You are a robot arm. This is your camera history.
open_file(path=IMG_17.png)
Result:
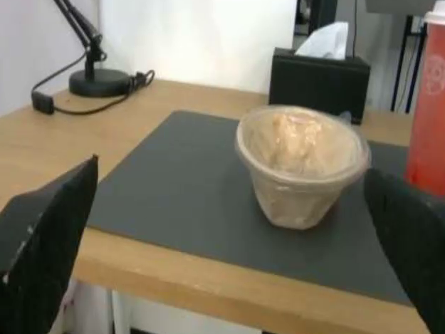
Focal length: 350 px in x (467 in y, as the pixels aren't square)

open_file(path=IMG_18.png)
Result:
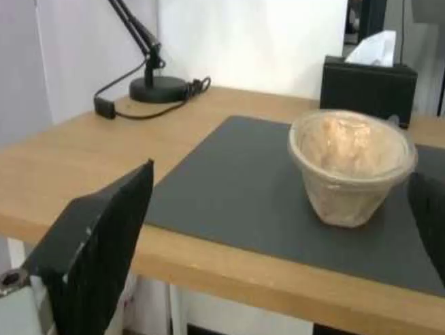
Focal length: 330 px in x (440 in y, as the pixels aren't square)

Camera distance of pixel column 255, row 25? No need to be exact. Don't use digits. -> Nine hundred eight millimetres
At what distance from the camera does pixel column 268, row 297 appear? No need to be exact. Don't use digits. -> Three hundred two millimetres
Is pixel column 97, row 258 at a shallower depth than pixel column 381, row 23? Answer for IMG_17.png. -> Yes
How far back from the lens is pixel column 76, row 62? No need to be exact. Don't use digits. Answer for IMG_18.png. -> One thousand eighty-eight millimetres
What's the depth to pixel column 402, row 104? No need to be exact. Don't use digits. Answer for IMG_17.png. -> Two thousand eight hundred eighty-one millimetres
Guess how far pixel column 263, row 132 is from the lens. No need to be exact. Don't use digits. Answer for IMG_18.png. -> Six hundred thirty-four millimetres
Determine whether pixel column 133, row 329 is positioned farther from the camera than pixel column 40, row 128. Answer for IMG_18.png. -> Yes
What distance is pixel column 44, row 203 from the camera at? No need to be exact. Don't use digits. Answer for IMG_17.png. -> Ninety-one millimetres
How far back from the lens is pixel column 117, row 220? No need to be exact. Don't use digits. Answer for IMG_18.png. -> One hundred three millimetres
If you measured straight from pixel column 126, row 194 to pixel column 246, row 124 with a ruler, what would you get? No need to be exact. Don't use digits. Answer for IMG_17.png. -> One hundred sixty-three millimetres
